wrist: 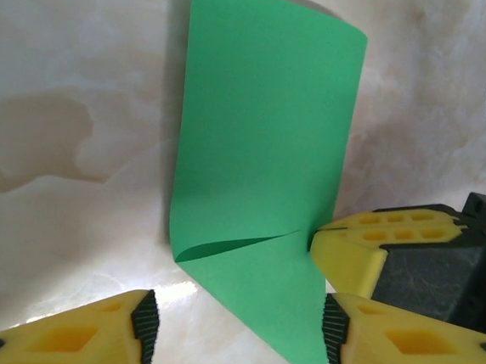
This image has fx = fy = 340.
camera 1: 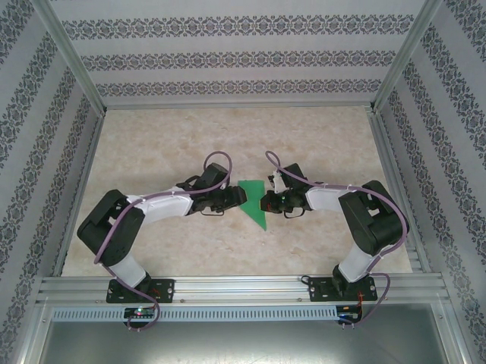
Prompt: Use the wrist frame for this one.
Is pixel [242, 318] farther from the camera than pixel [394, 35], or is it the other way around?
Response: Pixel [394, 35]

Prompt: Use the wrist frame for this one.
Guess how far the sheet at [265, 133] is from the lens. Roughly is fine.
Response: 14 centimetres

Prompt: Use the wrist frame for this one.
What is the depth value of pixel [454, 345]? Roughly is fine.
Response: 6 centimetres

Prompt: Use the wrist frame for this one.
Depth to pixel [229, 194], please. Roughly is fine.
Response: 14 centimetres

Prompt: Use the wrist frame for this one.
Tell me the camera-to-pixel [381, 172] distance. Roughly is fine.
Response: 20 centimetres

